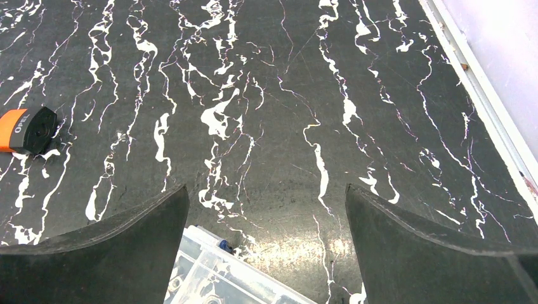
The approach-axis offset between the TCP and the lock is 10.3cm.
